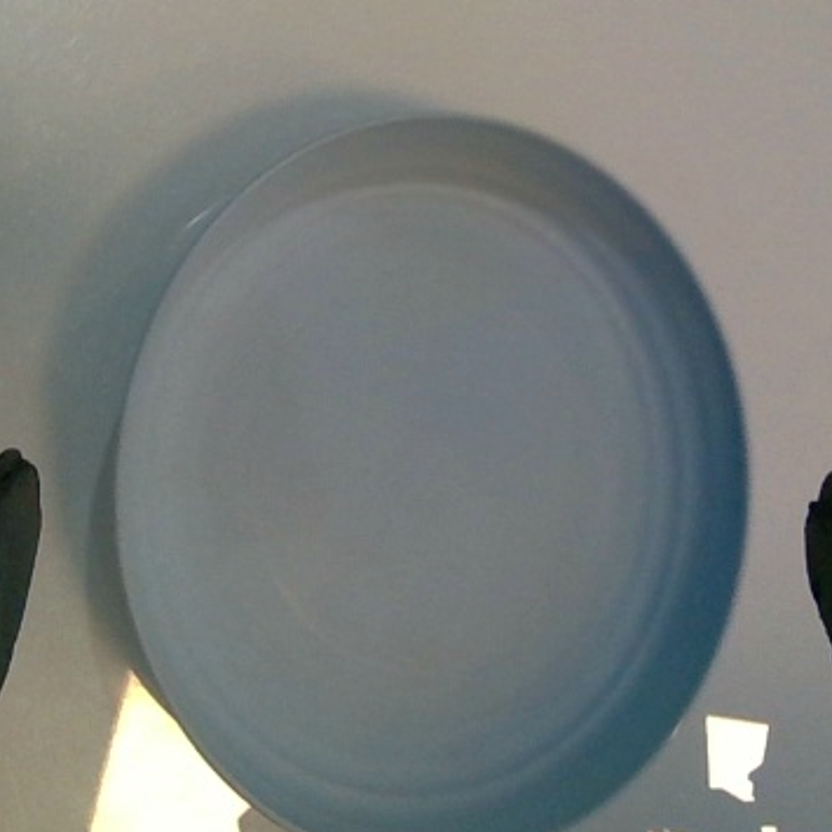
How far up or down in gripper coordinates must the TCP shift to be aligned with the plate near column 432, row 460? down by 112 mm
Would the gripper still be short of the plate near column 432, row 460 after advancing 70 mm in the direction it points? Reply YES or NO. YES
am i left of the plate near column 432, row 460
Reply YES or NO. YES
